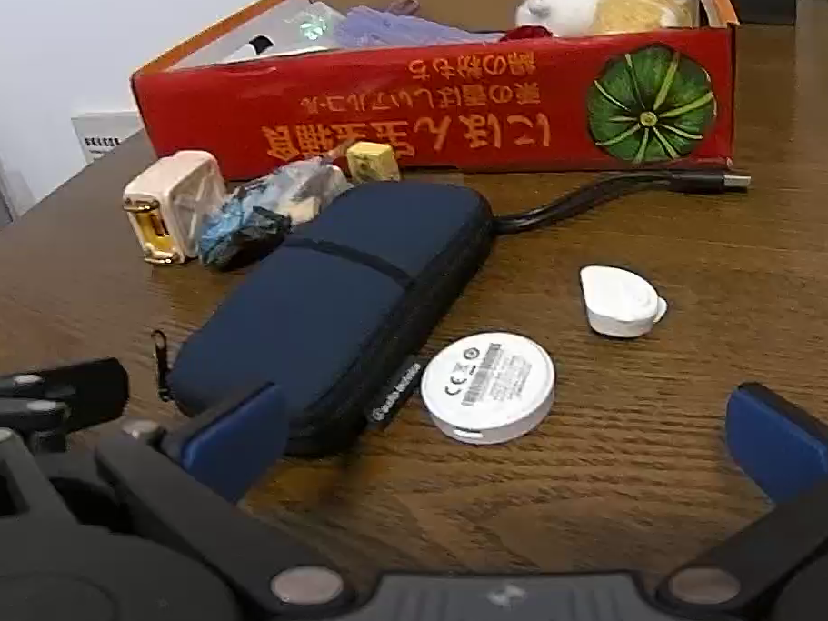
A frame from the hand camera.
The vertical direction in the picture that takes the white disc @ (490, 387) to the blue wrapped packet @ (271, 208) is up.
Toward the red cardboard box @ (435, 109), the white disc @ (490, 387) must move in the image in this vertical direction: up.
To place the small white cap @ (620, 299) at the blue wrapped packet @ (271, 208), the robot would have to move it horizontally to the left in the image.
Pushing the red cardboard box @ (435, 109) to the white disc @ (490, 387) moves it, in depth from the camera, closer
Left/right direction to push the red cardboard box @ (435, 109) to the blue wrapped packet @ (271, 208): left.
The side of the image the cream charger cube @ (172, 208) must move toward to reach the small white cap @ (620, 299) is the right.
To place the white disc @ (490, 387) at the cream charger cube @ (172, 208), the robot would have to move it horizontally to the left in the image.
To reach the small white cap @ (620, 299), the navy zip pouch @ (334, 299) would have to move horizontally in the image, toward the right.
